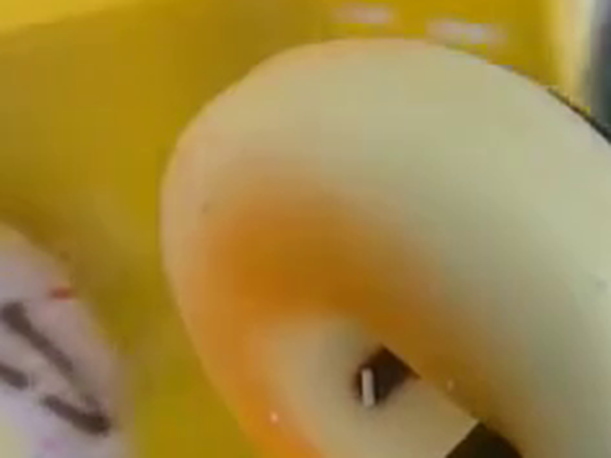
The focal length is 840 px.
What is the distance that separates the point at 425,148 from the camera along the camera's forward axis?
0.08m

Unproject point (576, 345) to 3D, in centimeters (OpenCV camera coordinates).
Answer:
(2.5, 1.1, 7.3)

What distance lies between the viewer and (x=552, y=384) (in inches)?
2.95

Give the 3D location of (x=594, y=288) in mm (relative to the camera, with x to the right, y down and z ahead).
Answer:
(26, 5, 72)

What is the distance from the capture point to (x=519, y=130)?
7.7 cm

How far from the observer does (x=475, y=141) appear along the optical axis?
0.255 ft

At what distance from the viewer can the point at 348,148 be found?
0.08m

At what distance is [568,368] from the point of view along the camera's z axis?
0.07 m

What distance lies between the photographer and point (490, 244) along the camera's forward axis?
0.07 m

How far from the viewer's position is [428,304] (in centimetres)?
7.9

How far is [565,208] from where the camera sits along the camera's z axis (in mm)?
74

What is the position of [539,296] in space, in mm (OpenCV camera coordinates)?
(21, 6, 73)
